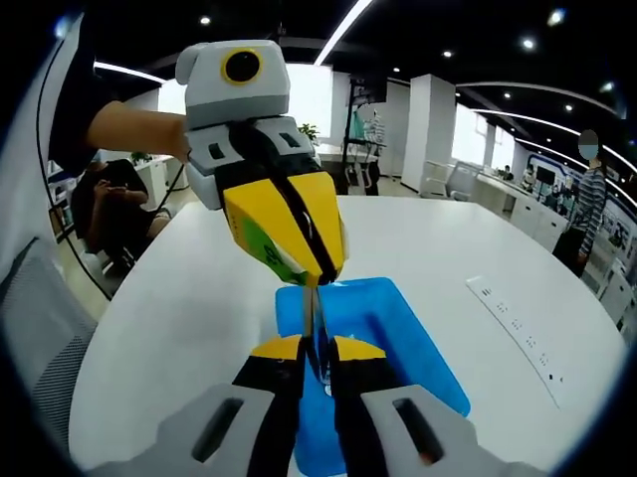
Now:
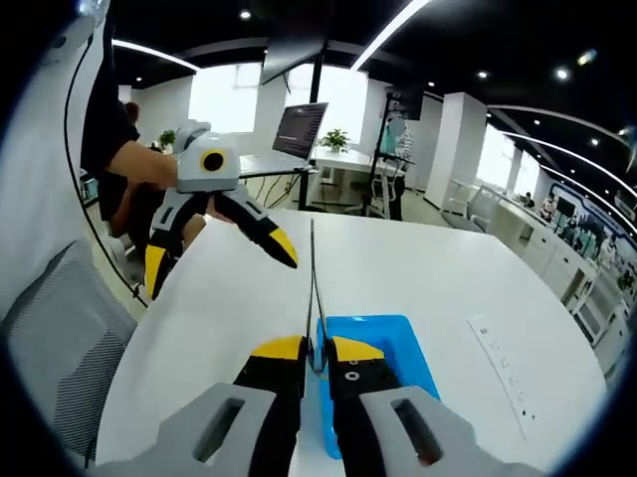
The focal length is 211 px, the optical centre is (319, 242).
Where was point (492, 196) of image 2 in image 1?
[469, 172]
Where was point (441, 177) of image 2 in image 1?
[416, 160]
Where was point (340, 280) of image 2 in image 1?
hidden
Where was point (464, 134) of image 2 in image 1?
[434, 116]
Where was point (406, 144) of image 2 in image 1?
[377, 130]
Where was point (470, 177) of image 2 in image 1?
[445, 157]
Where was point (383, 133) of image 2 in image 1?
[351, 119]
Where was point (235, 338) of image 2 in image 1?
[195, 329]
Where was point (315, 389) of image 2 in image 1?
hidden
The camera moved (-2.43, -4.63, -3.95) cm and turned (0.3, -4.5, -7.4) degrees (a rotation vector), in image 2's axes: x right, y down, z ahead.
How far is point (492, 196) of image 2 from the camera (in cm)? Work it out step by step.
In image 1: (469, 172)
Lens distortion: too large to triangulate
Estimated depth ~ 182.6 cm
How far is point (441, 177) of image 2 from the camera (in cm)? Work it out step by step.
In image 1: (416, 160)
Lens distortion: too large to triangulate
Estimated depth ~ 344.2 cm
